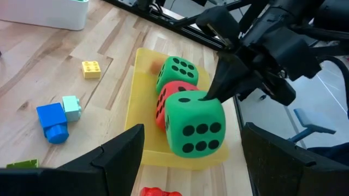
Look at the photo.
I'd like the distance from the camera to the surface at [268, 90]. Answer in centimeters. 28.0 centimeters
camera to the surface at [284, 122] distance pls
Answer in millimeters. 2244 millimeters
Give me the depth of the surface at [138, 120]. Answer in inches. 14.2 inches
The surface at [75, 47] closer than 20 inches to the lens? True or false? True
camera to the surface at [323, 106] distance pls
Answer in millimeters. 3047 millimeters
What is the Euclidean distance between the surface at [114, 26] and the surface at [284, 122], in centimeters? 239.2 centimeters
